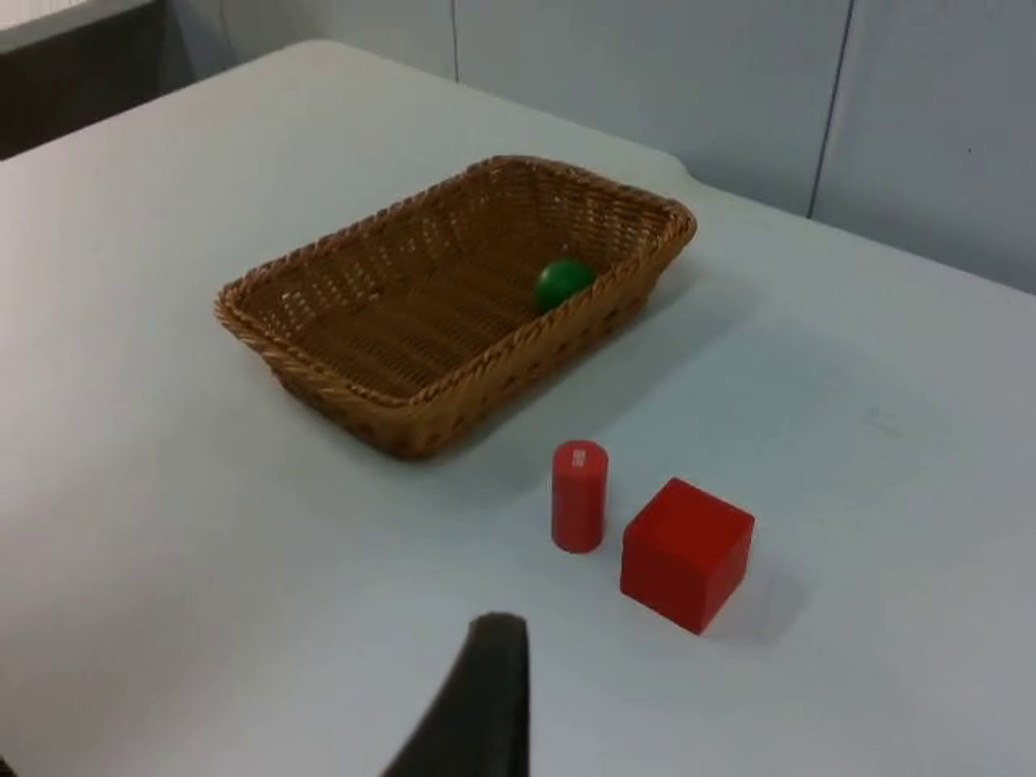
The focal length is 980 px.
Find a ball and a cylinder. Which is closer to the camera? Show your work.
Ball: pixel (562, 287), depth ≈ 65.1 cm
Cylinder: pixel (578, 497), depth ≈ 51.0 cm
Compare the depths: 51.0 < 65.1
Closer: cylinder
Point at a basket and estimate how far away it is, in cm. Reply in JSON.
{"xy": [407, 407], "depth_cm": 53.4}
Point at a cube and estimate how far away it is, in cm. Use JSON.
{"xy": [688, 552], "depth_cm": 47.4}
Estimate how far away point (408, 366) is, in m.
0.654
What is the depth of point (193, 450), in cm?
61.0
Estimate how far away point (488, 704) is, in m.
0.090
